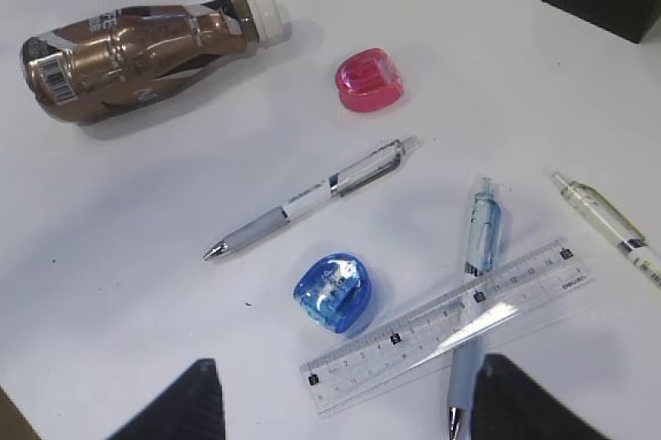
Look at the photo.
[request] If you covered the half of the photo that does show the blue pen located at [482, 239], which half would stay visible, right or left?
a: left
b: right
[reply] a
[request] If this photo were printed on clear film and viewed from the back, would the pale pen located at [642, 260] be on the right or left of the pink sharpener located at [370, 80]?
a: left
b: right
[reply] a
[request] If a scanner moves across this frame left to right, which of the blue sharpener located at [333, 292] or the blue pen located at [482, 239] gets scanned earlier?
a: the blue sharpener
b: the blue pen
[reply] a
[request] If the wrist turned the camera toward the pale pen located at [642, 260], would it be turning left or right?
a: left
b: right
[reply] b
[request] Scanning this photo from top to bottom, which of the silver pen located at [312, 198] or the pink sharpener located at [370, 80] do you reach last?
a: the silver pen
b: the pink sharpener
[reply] a
